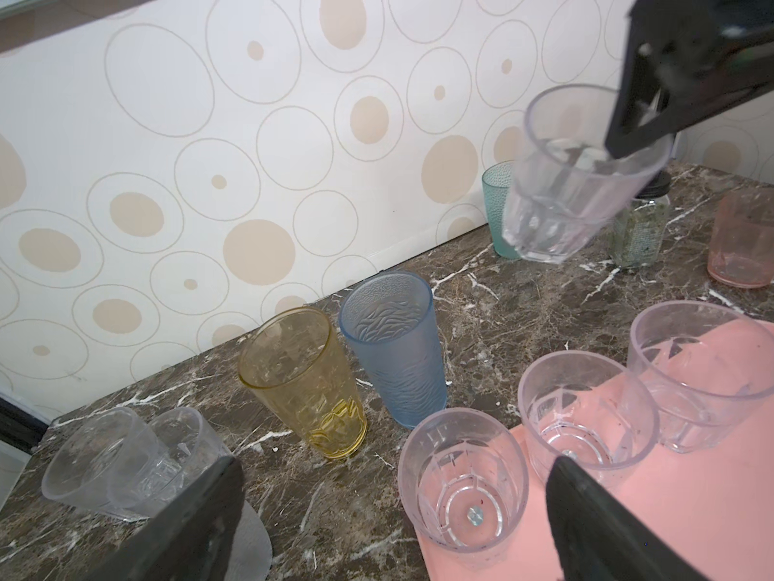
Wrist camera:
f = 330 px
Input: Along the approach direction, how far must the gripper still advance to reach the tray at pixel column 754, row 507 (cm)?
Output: About 7.6 centimetres.
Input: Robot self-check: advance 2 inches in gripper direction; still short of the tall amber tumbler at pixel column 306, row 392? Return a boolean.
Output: true
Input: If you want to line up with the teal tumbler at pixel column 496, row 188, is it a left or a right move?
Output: Easy: right.
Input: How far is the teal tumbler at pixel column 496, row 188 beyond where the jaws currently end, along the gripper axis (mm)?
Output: Roughly 372 millimetres ahead of the tips.
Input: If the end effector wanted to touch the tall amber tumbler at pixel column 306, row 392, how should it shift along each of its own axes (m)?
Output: It's 0.068 metres left, 0.097 metres down and 0.138 metres forward in the gripper's frame.
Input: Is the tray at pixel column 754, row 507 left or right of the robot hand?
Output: The tray at pixel column 754, row 507? right.
